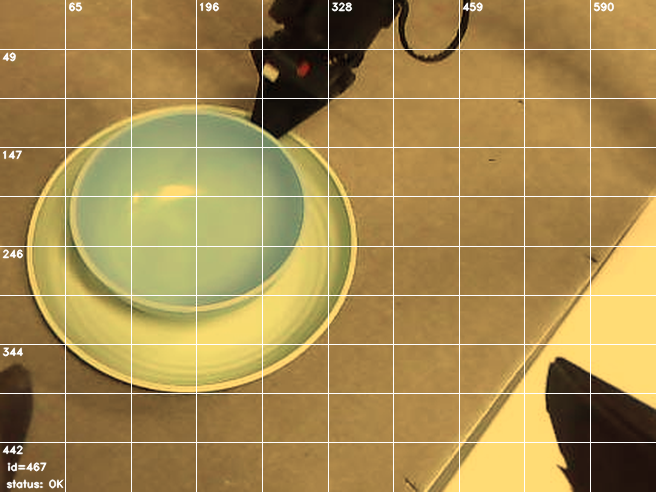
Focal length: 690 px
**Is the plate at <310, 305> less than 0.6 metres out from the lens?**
yes

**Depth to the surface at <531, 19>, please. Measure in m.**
0.671

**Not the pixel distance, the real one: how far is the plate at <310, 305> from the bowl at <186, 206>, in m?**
0.110

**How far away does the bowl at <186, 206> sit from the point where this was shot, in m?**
0.466

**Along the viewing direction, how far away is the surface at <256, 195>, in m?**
0.468

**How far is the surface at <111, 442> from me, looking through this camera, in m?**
0.377

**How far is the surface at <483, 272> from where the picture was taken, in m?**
0.486

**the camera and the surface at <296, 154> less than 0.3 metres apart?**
no

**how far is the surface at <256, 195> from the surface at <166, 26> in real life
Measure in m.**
0.210

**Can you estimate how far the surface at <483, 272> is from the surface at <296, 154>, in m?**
0.156

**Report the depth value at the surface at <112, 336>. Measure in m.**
0.411

